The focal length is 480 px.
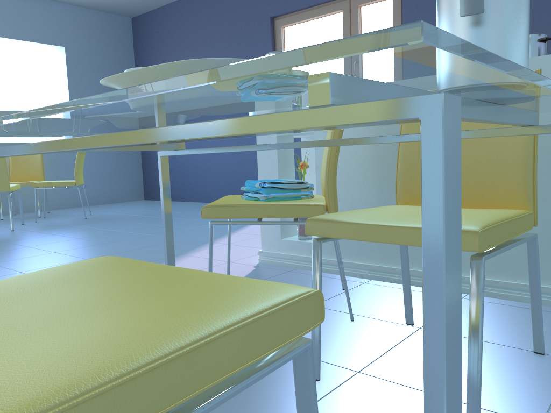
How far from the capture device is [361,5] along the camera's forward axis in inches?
171

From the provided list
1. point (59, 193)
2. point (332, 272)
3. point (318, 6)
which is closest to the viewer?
point (332, 272)

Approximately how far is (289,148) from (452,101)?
0.88 metres

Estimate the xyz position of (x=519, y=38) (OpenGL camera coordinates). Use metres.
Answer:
(0.31, 0.21, -0.61)

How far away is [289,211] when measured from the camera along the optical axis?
4.80 feet

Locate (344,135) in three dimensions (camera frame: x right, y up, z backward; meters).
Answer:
(0.29, 0.30, -1.99)

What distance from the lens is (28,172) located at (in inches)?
209

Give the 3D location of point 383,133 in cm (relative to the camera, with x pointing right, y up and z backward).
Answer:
(42, 29, -188)

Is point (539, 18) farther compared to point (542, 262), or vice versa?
point (539, 18)

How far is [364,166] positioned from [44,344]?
1.68m

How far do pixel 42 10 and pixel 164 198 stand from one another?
5255mm

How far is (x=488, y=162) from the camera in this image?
1173 mm

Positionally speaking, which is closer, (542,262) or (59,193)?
(542,262)

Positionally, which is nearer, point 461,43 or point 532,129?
point 461,43

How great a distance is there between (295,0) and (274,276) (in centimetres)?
355

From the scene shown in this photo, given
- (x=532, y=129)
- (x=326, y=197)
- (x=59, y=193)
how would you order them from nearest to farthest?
(x=532, y=129)
(x=326, y=197)
(x=59, y=193)

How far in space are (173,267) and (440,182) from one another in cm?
42

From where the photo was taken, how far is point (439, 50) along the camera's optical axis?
0.29 meters

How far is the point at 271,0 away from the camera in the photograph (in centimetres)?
494

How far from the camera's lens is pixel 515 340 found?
129 cm

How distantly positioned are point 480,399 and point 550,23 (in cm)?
338

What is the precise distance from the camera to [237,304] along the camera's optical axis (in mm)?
448

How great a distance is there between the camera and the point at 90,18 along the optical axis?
6077 millimetres
